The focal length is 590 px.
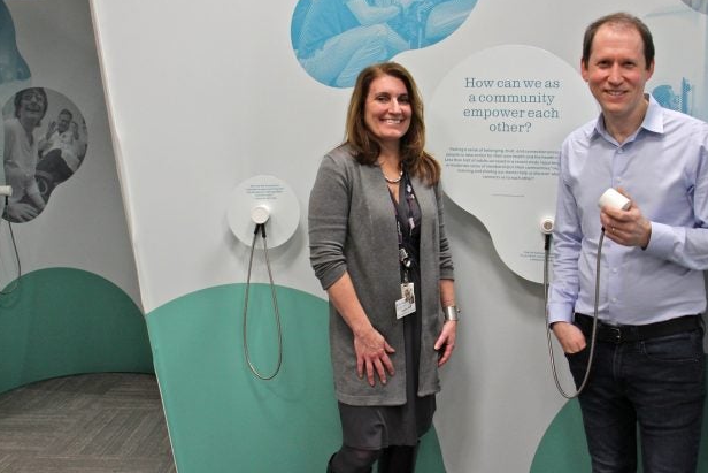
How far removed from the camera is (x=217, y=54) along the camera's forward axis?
1.82 meters

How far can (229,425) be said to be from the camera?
78.4 inches

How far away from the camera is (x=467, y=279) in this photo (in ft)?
6.03

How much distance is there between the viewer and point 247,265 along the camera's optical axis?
75.4 inches

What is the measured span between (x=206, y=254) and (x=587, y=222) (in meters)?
1.15

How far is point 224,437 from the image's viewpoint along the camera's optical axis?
2.00 m

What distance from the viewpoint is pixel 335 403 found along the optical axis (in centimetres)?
196

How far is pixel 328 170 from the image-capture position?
1503 mm

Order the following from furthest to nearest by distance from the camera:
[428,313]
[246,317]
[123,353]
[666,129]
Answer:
[123,353]
[246,317]
[428,313]
[666,129]

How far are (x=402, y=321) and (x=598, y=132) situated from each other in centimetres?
69

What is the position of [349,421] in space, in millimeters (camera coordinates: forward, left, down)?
(1582, 9, 485)

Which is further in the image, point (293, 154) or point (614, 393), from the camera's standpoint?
point (293, 154)

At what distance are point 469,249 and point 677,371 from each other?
0.67 metres

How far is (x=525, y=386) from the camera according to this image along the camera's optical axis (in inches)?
72.8

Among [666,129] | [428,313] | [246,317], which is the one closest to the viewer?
[666,129]

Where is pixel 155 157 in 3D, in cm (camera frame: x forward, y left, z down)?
(186, 61, -25)

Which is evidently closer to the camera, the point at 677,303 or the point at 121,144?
the point at 677,303

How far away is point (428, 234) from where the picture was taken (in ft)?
5.13

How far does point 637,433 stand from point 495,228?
2.36 ft

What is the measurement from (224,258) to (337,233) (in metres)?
0.56

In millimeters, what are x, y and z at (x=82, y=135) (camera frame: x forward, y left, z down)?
(3382, 1521, -569)

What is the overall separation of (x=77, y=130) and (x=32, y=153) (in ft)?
0.84
